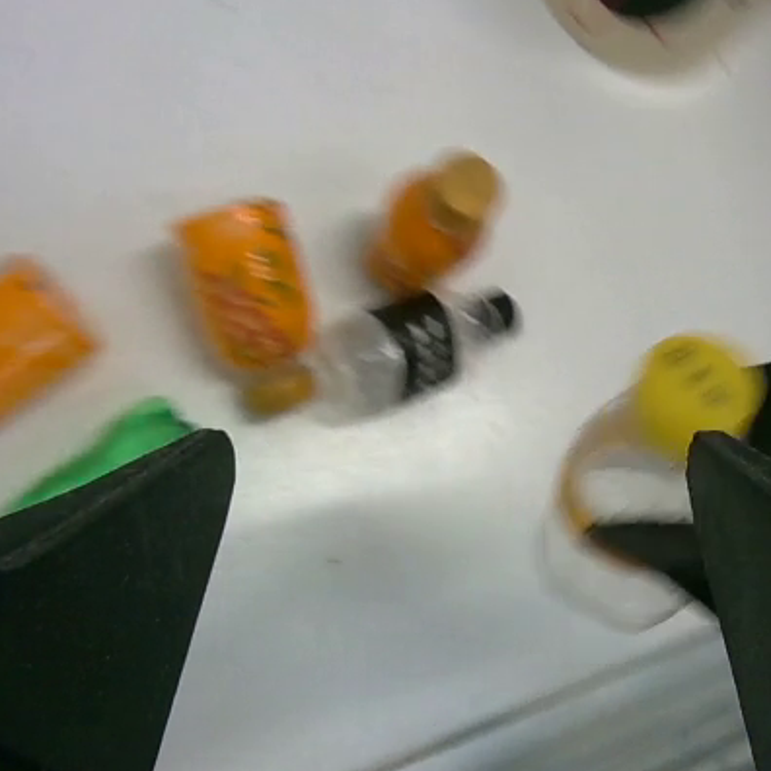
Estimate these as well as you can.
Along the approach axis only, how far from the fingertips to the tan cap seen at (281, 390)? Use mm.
175 mm
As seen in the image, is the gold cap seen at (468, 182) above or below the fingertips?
above
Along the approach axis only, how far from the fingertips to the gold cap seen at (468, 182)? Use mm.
254 mm
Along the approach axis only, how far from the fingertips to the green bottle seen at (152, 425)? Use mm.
139 mm
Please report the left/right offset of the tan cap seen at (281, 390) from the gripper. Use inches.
4 in left
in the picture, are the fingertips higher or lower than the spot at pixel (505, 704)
higher
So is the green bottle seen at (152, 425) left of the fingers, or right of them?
left
